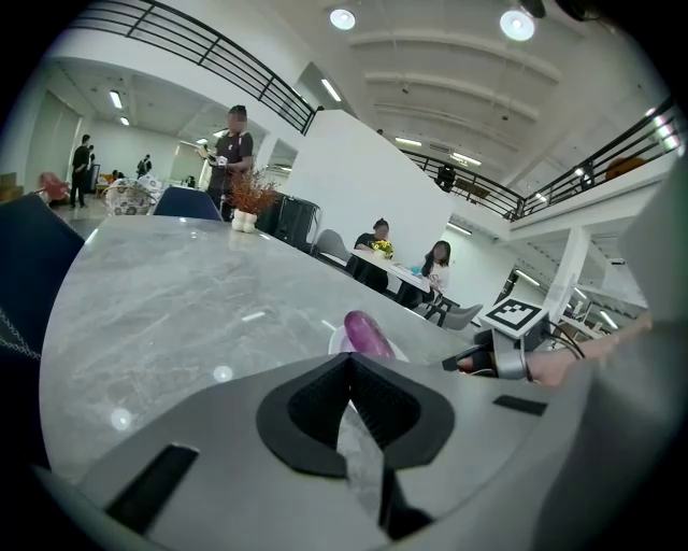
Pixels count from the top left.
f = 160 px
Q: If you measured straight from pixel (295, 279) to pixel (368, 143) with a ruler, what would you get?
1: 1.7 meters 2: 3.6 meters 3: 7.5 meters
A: 2
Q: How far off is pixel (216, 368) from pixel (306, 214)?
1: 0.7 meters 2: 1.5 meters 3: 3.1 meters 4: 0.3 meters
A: 3
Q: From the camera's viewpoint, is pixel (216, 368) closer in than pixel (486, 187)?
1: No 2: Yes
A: 2
